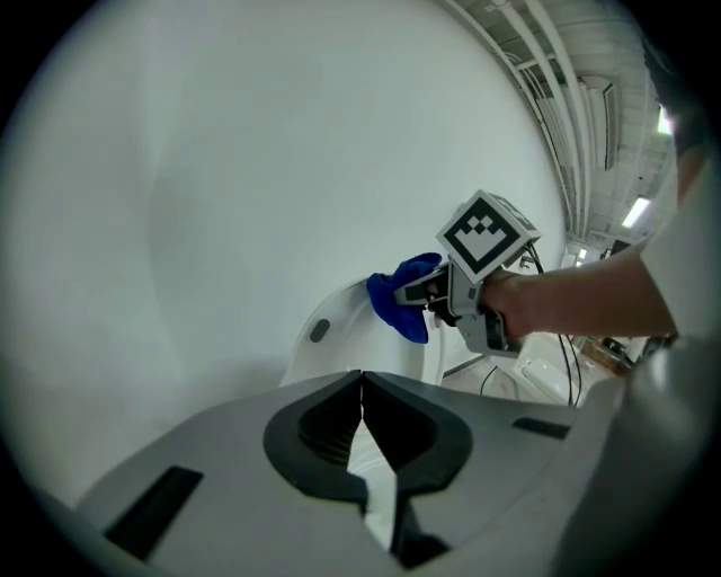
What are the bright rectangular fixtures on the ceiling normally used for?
They are normally used to illuminate the room.

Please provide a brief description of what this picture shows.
A fisheye view past black gripper jaws shows a person's arm operating a hand-held gripper that grasps a blue cloth beside a white, curved fixture near a white wall.

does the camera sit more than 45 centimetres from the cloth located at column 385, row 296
No.

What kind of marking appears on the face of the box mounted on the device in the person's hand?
A black-and-white, pixelated square marker

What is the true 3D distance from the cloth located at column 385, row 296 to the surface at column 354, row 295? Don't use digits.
Five centimetres.

